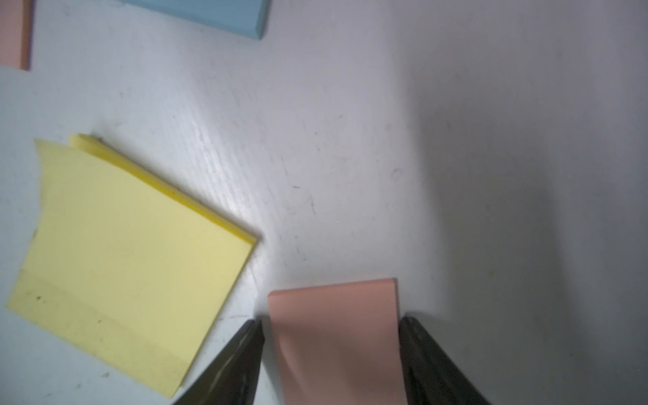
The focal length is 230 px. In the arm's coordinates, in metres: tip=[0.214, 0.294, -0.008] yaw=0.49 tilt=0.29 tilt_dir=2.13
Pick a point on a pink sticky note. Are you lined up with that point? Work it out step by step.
Pink sticky note: at (334, 324)
Where the gripper would land: (327, 330)
Gap right in the image ≈ 0.003 m
Gap up in the image ≈ 0.013 m
Image right, in the arm's axes = (cos(yaw), sin(yaw)) = (cos(0.49), sin(0.49)) = (0.882, 0.471)
Image up, in the arm's axes = (-sin(yaw), cos(yaw)) = (-0.471, 0.882)
Move = gap right × image right + gap up × image up = 0.003 × (0.882, 0.471) + 0.013 × (-0.471, 0.882) = (-0.003, 0.013) m
Goal = tip + move = (0.214, 0.294) + (-0.003, 0.013) = (0.211, 0.307) m
Distance to move = √((-0.003)² + 0.013²) = 0.013 m
Lined up (within 0.02 m)? 0.013 < 0.02, so yes
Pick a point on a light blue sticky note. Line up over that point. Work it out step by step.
Light blue sticky note: at (237, 16)
Where the gripper would land: (327, 330)
Gap right in the image ≈ -0.028 m
Gap up in the image ≈ 0.105 m
Image right, in the arm's axes = (cos(yaw), sin(yaw)) = (cos(0.49), sin(0.49)) = (0.882, 0.471)
Image up, in the arm's axes = (-sin(yaw), cos(yaw)) = (-0.471, 0.882)
Move = gap right × image right + gap up × image up = -0.028 × (0.882, 0.471) + 0.105 × (-0.471, 0.882) = (-0.074, 0.079) m
Goal = tip + move = (0.214, 0.294) + (-0.074, 0.079) = (0.140, 0.373) m
Distance to move = √((-0.074)² + 0.079²) = 0.108 m
Lined up before moving (within 0.02 m)? 0.108 ≥ 0.02, so no
